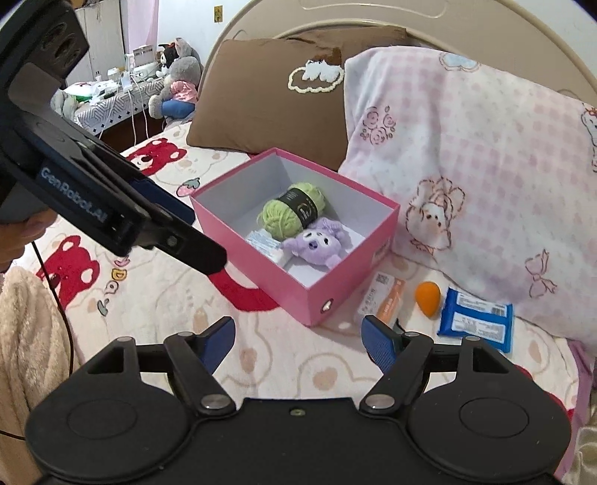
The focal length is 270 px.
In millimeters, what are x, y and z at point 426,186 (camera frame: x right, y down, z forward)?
(210, -116, 407)

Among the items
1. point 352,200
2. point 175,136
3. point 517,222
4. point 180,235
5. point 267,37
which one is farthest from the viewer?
point 175,136

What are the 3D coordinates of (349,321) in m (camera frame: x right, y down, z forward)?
(0.077, 0.093, 0.400)

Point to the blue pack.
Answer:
(474,321)

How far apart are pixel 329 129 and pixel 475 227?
1.187ft

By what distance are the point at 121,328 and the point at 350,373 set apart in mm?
368

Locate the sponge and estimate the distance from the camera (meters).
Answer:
[428, 295], 0.380 meters

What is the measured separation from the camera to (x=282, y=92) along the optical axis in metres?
0.590

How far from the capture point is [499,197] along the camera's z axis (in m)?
0.340

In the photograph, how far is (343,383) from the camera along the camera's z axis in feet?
1.096

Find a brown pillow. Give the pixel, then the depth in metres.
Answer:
(269, 105), 0.622 metres

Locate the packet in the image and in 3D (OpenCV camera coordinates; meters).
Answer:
[384,299], at (0.127, 0.059, 0.385)

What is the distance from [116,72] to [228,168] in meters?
1.331

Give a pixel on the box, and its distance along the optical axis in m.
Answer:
[351, 284], 0.405 m

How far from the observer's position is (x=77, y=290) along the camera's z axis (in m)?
0.437

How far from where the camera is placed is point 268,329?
1.296 ft

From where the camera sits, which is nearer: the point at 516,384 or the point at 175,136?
the point at 516,384

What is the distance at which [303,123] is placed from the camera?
1.922ft

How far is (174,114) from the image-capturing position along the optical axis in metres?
1.125

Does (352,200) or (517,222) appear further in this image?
(352,200)

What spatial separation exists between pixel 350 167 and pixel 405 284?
0.235 metres

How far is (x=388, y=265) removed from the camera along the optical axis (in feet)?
1.501

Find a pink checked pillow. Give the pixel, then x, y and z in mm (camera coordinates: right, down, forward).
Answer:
(485,168), at (295, -141, 346)
